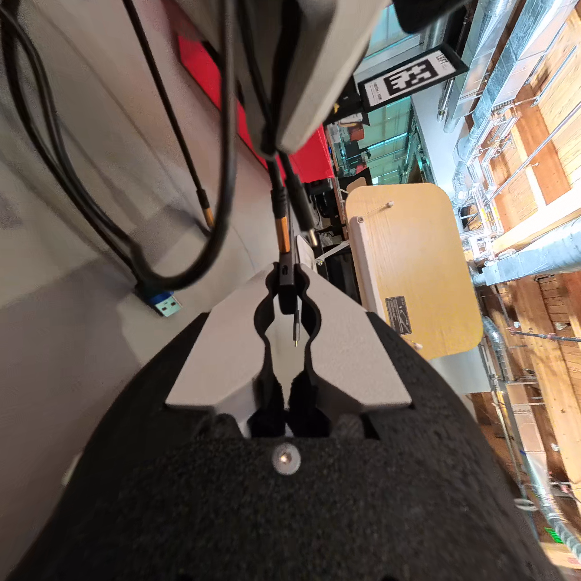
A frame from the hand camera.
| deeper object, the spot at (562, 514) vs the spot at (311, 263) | The spot at (562, 514). |
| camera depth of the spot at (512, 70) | 2.86 m. |
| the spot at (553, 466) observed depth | 4.15 m. |
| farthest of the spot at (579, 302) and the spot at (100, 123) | The spot at (579, 302). |
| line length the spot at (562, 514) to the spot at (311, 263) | 6.74 m. |
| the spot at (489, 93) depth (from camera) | 3.34 m. |
